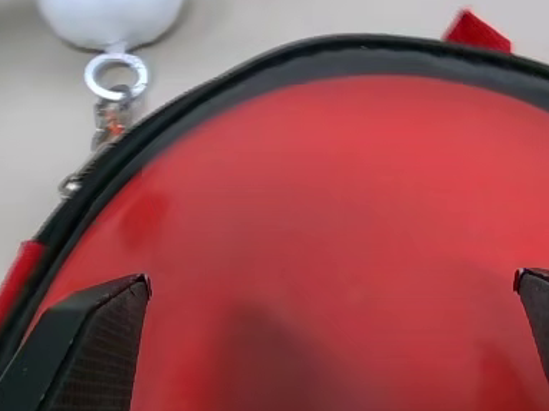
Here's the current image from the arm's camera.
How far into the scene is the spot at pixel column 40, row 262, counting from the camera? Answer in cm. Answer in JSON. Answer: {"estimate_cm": 12.2}
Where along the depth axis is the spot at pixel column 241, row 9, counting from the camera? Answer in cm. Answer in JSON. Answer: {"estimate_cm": 25.7}
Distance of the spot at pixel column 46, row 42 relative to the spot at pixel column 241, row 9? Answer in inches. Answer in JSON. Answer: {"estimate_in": 3.3}
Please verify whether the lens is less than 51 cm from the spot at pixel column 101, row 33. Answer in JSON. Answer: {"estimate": true}
